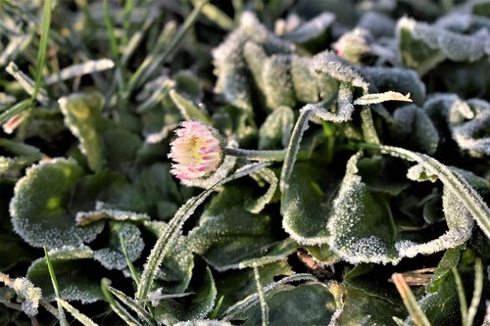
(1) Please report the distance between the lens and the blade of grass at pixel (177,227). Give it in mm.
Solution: Roughly 215 millimetres.
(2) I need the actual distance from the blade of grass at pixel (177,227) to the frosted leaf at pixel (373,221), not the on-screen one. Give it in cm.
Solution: Looks like 5.0 centimetres.
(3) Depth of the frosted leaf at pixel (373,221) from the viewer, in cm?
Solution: 22.7 centimetres.
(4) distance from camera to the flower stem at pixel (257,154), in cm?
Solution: Roughly 22.4 centimetres from the viewpoint.
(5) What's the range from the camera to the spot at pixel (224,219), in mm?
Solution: The camera is 235 millimetres from the spot at pixel (224,219).
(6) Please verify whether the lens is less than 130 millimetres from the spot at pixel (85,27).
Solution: no
